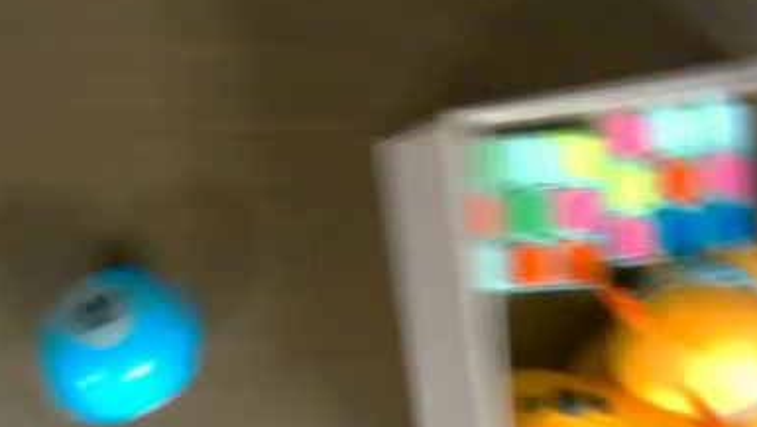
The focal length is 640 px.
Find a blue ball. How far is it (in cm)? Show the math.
Position in the image: (120, 335)
Opposite edges: (59, 406), (176, 289)
Size in the image = √((176 − 59)² + (406 − 289)²) = 165 px
Actual size ≈ 6.1 cm
Depth = focal length × actual size / size in the image = 640 × 6.1 / 165 = 23.7 cm
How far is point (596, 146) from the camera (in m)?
0.233
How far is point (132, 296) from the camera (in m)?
0.238
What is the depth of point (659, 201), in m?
0.237
